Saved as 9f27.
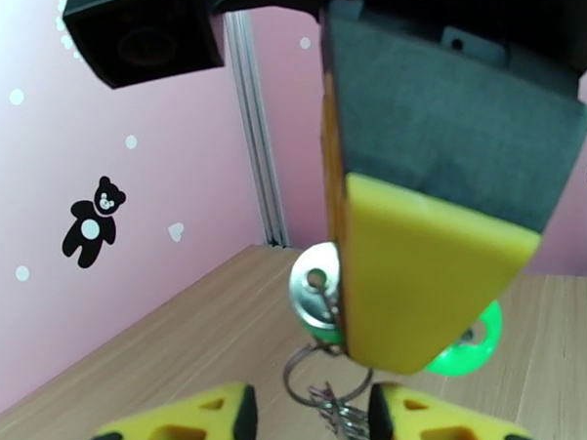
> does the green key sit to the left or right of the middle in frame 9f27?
right
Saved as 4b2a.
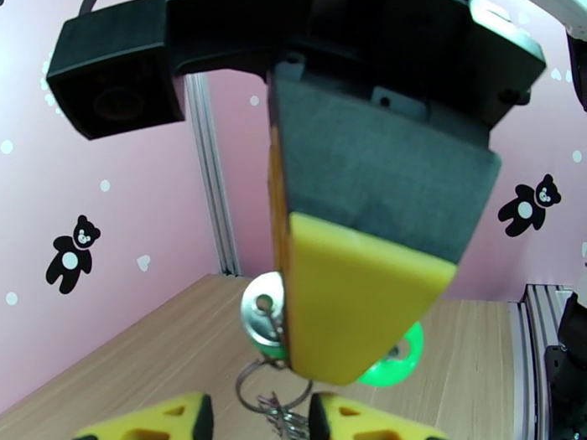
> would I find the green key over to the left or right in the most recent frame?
right
